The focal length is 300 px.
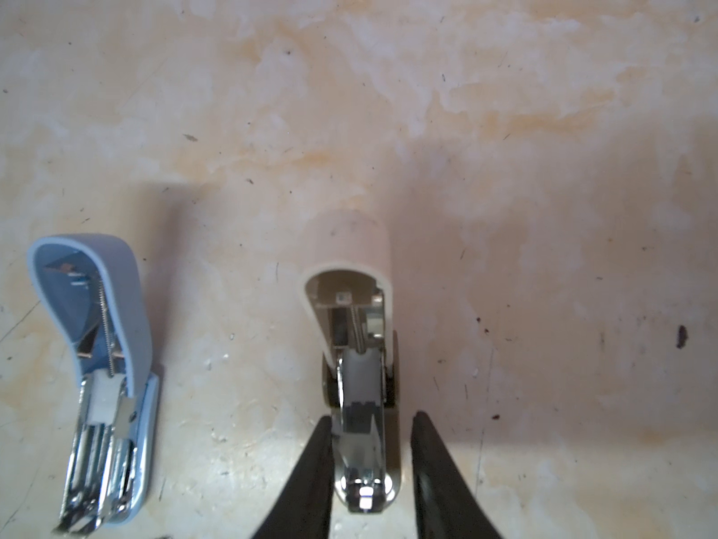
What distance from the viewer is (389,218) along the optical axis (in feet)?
0.43

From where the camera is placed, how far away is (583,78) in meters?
0.13

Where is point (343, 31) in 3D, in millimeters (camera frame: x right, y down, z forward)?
(-7, -103, 138)

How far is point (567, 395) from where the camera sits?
124 millimetres

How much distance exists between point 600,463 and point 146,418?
7.42 inches

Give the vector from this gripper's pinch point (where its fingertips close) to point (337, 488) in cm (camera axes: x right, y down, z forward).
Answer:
(-1.1, 2.8, 1.9)

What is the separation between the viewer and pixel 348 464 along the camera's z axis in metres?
0.11

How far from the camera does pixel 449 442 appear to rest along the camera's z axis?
126mm

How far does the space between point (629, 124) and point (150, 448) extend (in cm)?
24.5

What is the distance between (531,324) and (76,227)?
0.677 ft

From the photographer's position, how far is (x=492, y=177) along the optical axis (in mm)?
130

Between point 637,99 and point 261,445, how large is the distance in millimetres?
216

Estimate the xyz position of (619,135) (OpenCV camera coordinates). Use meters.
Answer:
(0.114, -0.055, 0.127)

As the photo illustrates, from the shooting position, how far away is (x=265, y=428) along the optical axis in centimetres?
13.2

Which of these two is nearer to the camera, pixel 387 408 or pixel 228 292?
pixel 387 408

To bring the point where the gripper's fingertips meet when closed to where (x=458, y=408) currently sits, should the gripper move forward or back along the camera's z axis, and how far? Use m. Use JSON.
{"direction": "forward", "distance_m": 0.031}

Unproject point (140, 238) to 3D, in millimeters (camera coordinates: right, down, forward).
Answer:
(-99, -13, 140)

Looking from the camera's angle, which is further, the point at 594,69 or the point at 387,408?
the point at 594,69

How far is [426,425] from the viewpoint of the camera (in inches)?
3.34

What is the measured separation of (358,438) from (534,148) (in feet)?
0.44

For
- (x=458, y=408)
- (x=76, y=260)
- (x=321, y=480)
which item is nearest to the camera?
(x=321, y=480)

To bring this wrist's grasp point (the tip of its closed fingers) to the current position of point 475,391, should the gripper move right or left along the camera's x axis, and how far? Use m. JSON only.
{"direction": "right", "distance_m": 0.047}

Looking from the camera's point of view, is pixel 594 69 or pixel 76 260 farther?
pixel 594 69

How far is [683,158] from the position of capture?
12.5 centimetres

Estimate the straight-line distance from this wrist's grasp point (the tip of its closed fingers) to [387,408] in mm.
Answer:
16

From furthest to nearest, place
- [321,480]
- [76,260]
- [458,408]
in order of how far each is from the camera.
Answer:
[458,408], [76,260], [321,480]
